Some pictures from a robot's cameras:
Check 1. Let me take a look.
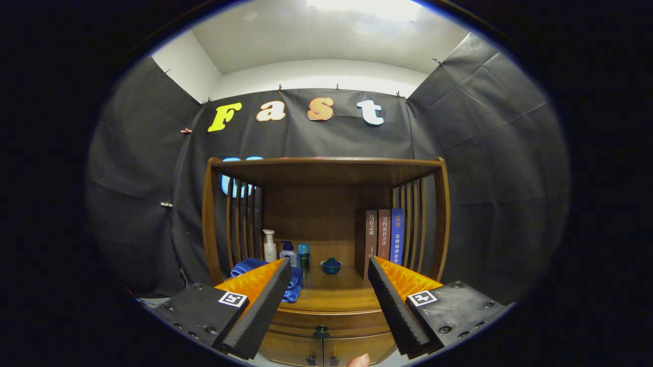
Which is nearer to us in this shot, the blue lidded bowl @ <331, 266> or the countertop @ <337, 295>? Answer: the countertop
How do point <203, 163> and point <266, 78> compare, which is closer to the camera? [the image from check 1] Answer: point <203, 163>
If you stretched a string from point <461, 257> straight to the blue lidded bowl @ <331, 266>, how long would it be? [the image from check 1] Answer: 726 mm
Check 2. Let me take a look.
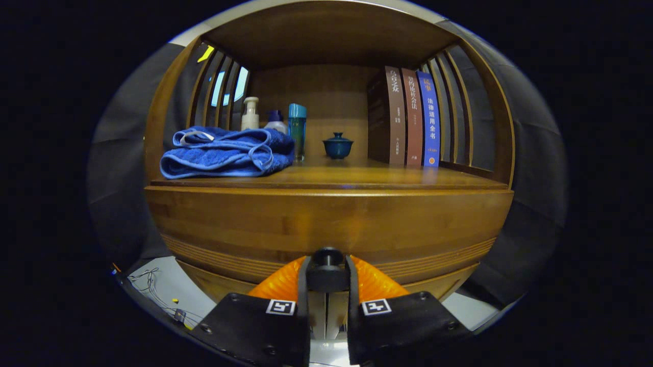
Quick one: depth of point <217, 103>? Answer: 271 mm
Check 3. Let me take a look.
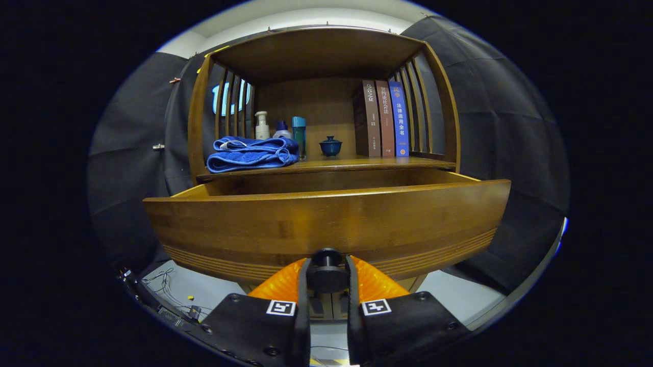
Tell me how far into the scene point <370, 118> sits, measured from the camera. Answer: 405 mm
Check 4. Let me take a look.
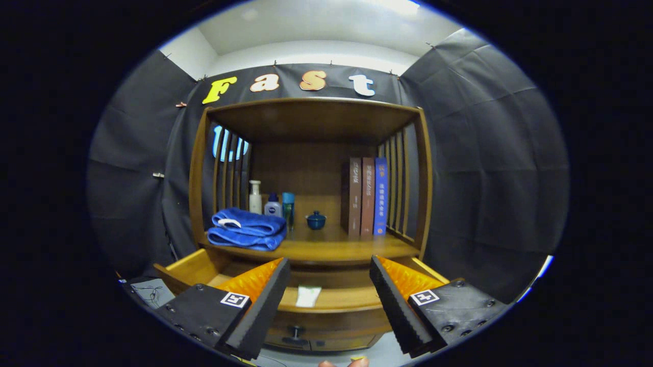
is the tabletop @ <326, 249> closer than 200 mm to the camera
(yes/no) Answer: no
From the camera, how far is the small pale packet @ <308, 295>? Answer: 288 mm
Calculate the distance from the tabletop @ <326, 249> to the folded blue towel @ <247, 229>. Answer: 190 mm
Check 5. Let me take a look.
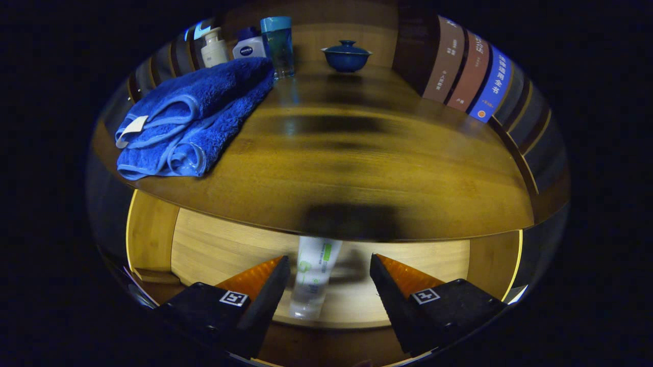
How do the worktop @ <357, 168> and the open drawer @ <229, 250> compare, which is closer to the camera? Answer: the worktop
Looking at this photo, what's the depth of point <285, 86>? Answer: 160 mm
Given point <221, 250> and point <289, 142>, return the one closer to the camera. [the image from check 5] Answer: point <289, 142>
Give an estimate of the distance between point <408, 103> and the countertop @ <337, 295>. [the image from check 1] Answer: 1609 mm
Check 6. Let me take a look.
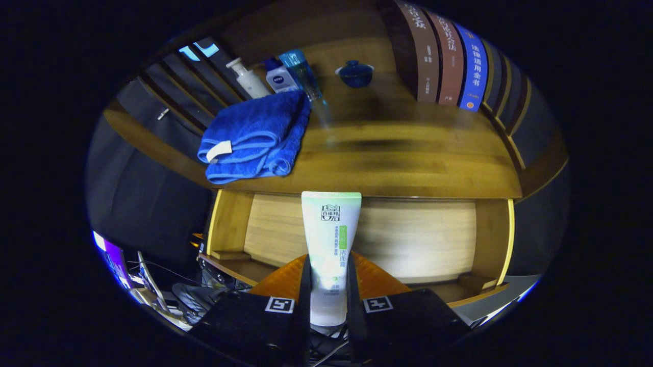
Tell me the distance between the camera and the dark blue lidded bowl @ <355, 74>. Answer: 219 mm
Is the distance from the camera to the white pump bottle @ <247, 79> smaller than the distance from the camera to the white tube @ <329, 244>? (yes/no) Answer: no
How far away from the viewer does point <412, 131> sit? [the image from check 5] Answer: 123 mm
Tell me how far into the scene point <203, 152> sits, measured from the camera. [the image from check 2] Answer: 154 mm
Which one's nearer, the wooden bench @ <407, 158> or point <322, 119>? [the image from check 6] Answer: the wooden bench @ <407, 158>
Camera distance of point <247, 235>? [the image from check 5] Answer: 186 mm
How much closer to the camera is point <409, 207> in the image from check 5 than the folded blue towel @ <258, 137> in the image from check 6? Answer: 110 mm
